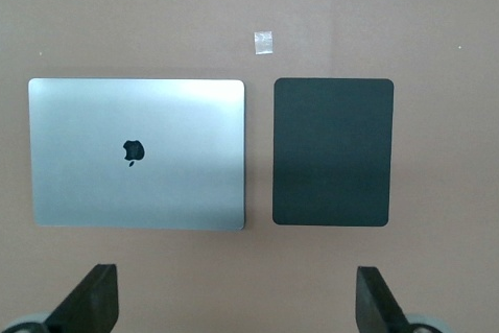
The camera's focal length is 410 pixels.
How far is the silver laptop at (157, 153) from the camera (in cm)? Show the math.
Actual size ≈ 30.3 cm
Edge pixels: (32, 152), (244, 155)
Apparent size = √((244 − 32)² + (155 − 152)²) = 212 px
Distance from the camera = focal length × actual size ÷ apparent size = 410 × 30.3 ÷ 212 = 58.6 cm
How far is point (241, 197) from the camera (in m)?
0.56
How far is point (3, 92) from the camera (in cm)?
57.5
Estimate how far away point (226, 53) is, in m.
0.56
